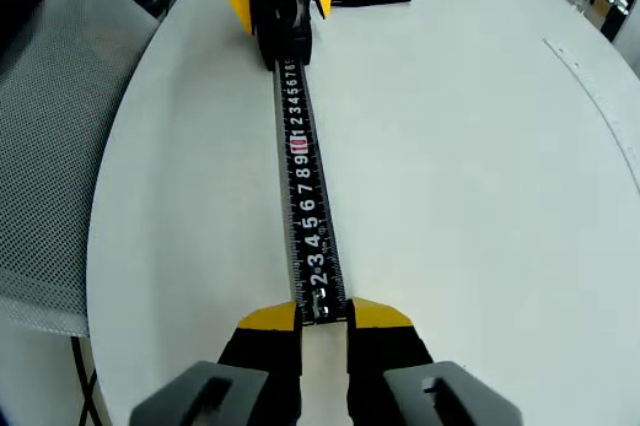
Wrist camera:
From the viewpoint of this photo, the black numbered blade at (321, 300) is 12 centimeters away.
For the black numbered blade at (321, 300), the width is 2 centimeters.
